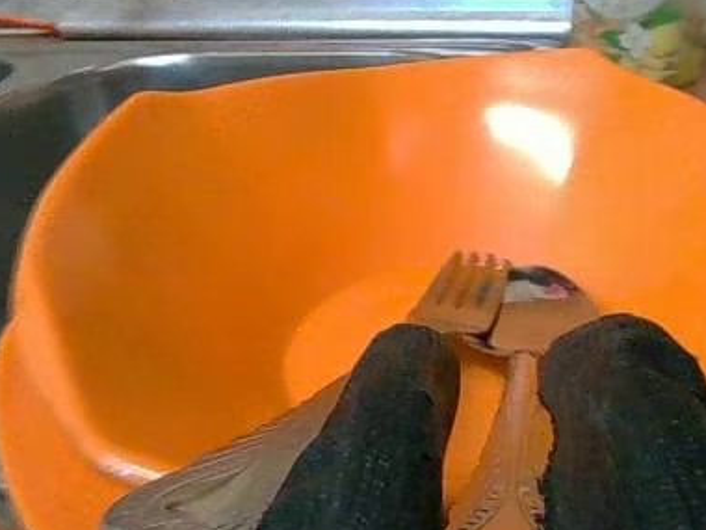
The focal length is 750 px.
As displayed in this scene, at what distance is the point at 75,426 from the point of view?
0.397 feet

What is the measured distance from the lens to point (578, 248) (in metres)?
0.227

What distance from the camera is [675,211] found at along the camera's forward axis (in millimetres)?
206

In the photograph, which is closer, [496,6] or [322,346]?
[322,346]

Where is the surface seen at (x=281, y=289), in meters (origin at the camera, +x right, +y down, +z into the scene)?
(-0.021, 0.007, 0.229)

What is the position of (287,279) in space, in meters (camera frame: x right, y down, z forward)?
(-0.020, 0.005, 0.231)

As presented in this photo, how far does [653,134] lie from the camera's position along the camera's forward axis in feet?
0.721

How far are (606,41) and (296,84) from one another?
0.831ft

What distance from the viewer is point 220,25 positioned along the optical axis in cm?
61.9

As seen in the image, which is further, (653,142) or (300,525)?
(653,142)

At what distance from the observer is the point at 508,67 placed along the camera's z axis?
9.93 inches

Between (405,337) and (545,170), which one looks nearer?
(405,337)

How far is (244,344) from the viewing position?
0.208m

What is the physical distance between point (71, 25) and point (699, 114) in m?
0.596

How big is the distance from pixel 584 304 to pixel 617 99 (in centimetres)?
7.2

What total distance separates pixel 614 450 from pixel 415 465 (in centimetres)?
1.9

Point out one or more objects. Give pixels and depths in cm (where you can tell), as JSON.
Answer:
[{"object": "fork", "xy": [452, 294], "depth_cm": 22.6}, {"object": "spoon", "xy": [519, 400]}]

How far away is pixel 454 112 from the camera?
254 millimetres
